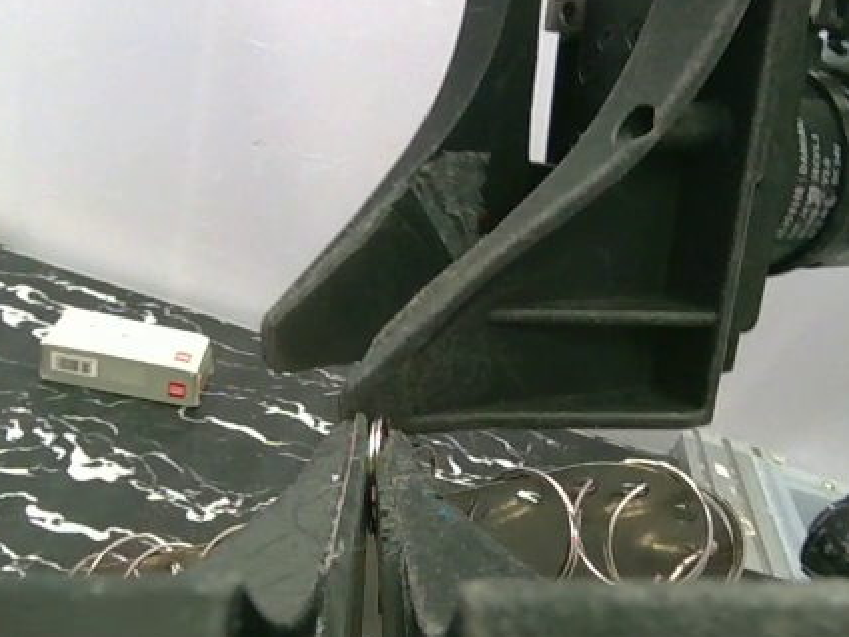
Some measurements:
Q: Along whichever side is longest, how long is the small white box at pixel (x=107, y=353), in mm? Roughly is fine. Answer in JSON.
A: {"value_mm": 120}
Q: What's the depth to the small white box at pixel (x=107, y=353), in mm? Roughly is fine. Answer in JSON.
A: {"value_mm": 561}
